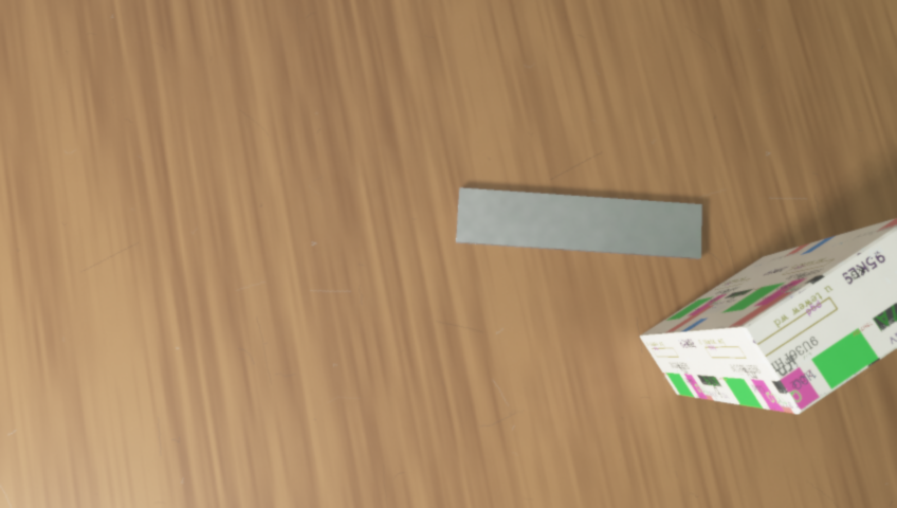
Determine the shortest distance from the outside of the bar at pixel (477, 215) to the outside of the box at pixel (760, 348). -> 1.4cm
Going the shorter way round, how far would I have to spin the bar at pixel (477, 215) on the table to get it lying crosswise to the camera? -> 4 deg
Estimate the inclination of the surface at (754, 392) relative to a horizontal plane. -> 90 deg
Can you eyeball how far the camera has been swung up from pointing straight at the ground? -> 8 deg
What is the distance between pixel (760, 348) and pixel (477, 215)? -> 13.7cm
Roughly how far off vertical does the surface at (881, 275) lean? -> 90 deg
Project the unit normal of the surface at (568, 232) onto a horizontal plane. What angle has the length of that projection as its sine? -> 0 deg
